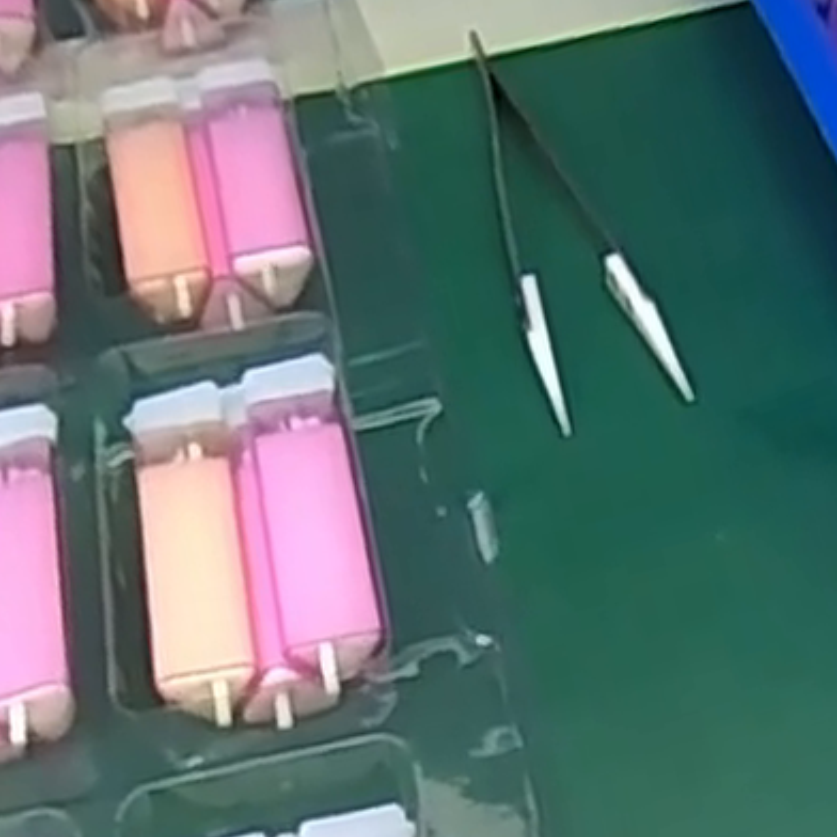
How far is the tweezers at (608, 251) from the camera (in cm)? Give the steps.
Edges: (472, 32), (692, 403)
Actual span parallel to the image plane ≈ 9.5 cm
Span in the image = sqrt((692 - 472)^2 + (403 - 32)^2) = 431 px
Focal length ≈ 1560 px
Distance = focal length * actual span / span in the image = 1560 * 9.5 / 431 = 34.4 cm
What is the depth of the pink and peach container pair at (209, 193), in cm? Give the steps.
Edges: (179, 77), (234, 327)
Actual span parallel to the image plane ≈ 5.6 cm
Span in the image = sqrt((234 - 179)^2 + (327 - 77)^2) = 256 px
Distance = focal length * actual span / span in the image = 1560 * 5.6 / 256 = 34.1 cm
